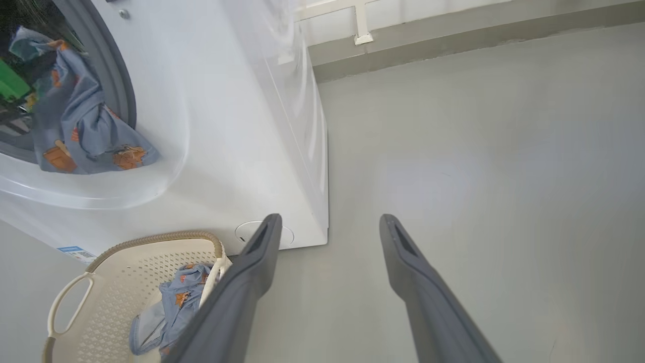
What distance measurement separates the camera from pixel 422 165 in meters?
0.579

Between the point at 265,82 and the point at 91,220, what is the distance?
0.403 meters

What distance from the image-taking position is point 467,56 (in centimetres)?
86.1

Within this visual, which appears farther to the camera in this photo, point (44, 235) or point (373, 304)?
point (44, 235)

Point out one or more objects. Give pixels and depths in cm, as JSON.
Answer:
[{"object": "white frame leg", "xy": [360, 25], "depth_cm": 89.1}]

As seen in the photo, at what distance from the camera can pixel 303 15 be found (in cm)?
82.8

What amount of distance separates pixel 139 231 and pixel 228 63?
1.244 ft

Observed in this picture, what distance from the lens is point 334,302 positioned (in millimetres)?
423

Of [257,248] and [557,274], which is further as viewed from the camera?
[557,274]

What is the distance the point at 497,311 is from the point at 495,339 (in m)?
0.040

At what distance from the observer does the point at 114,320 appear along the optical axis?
436 millimetres

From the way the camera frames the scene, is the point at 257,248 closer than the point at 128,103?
Yes

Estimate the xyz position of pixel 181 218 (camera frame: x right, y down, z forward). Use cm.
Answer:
(-23.0, 6.0, 41.0)

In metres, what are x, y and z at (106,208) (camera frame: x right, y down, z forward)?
(-0.345, 0.044, 0.392)

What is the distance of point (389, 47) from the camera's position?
2.926 feet

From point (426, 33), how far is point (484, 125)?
0.490 metres

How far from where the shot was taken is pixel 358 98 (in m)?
0.842

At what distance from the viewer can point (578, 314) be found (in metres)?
0.328
